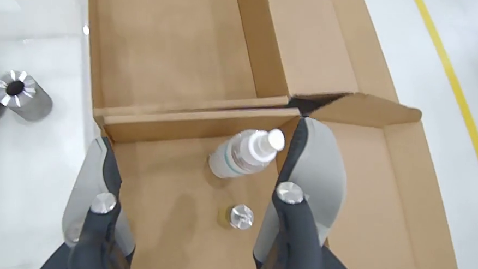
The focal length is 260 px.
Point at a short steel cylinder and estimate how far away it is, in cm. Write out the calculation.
Position in the image: (19, 93)
Endpoints: (12, 110), (36, 81)
Span in pixels = √((36 - 12)² + (110 - 81)²) = 38 px
Physical span ≈ 3.7 cm
Distance from the camera = focal length · physical span / span in pixels = 260 · 3.7 / 38 = 25.3 cm
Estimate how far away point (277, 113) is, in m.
0.29
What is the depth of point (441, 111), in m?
1.30
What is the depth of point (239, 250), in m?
0.31
